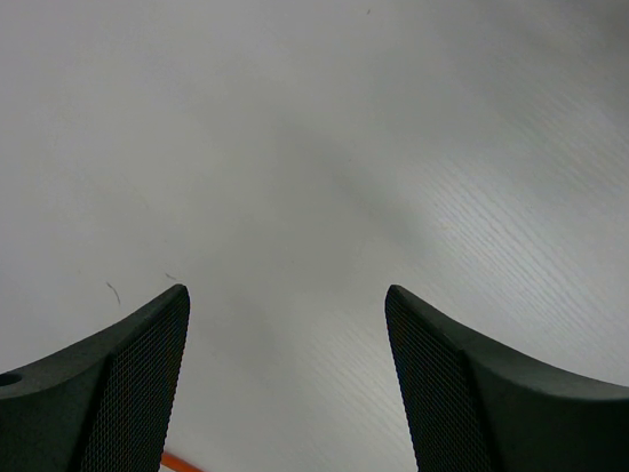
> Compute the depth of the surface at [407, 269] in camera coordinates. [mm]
305 millimetres
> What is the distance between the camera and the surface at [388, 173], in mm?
305 millimetres
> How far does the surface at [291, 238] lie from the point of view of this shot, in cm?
32.2 centimetres
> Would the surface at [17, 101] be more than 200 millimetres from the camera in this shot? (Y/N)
Y
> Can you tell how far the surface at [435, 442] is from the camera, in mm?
104 millimetres
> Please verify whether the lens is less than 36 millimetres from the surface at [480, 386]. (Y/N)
N
